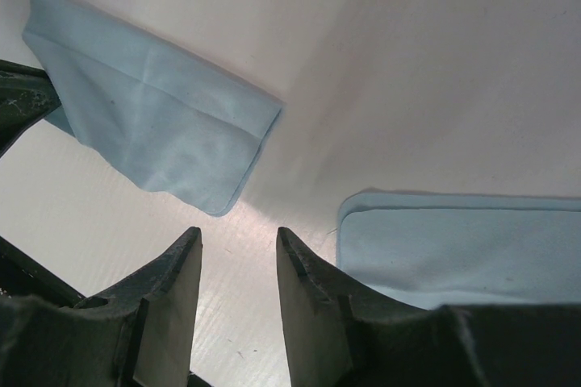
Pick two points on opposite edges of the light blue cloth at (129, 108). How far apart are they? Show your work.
Physical size ≈ 7.0 cm
Edges: (105, 158), (162, 41)
Size in pixels = √((162 − 105)² + (158 − 41)²) = 130 px
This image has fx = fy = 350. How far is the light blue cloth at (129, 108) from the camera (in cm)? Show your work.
Distance = focal length × physical size ÷ size in pixels = 350 × 7.0 ÷ 130 = 18.8 cm
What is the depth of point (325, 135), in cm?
15.4
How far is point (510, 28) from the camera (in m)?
0.125
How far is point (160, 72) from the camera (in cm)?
16.9
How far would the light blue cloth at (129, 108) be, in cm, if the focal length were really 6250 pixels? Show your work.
Distance = focal length × physical size ÷ size in pixels = 6250 × 7.0 ÷ 130 = 336.5 cm
